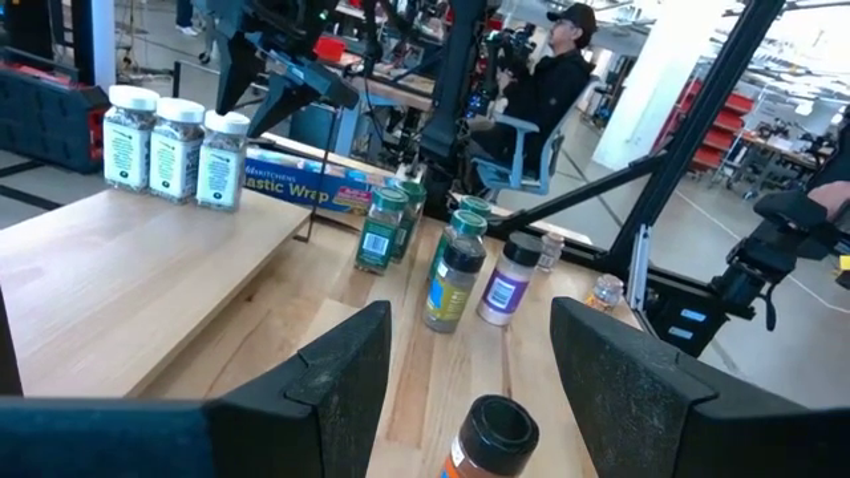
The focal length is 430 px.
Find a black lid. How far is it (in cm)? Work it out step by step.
Location: (500, 432)
Edges: (466, 419), (533, 452)
Apparent size = √((533 - 466)² + (452 - 419)²) = 75 px
Real size ≈ 4.3 cm
Distance = focal length · real size / apparent size = 430 · 4.3 / 75 = 24.7 cm
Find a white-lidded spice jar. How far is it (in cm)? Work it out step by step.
Location: (178, 132)
Edges: (168, 199), (183, 100)
Apparent size = √((183 - 168)² + (199 - 100)²) = 100 px
Real size ≈ 11.0 cm
Distance = focal length · real size / apparent size = 430 · 11.0 / 100 = 47.3 cm
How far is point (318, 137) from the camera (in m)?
2.598
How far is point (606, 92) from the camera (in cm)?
463.3
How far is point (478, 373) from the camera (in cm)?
45.2
